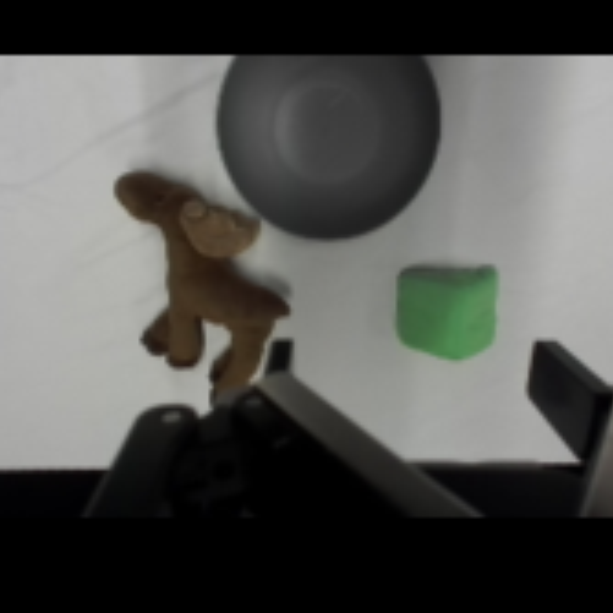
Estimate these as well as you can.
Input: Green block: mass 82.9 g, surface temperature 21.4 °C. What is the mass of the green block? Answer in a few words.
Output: 82.9 g
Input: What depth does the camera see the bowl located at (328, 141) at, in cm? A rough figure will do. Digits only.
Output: 39
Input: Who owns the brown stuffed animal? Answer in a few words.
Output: Can't tell from the photo.
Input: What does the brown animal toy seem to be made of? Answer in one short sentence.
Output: It seems to be made of soft plush fabric.
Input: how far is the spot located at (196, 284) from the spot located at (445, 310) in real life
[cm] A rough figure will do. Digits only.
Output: 23
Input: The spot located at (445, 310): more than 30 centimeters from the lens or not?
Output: yes
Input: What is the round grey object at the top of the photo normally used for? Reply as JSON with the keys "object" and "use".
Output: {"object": "bowl", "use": "holding food or other items"}
